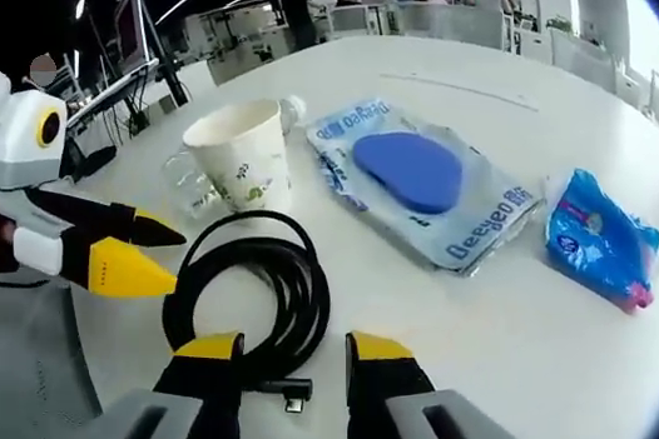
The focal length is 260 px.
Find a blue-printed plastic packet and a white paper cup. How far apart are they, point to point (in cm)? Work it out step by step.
Blue-printed plastic packet: at (492, 209), depth: about 13.5 cm
White paper cup: at (236, 143), depth: about 14.5 cm
Difference across the image: about 16.6 cm
Depth difference = 14.5 - 13.5 = 1.0 cm
Straight-line distance = sqrt(difference across the image^2 + depth difference^2) = sqrt(16.6^2 + 1.0^2) = 16.6 cm
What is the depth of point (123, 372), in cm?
13.2
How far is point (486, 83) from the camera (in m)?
0.325
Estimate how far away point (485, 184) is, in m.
0.155
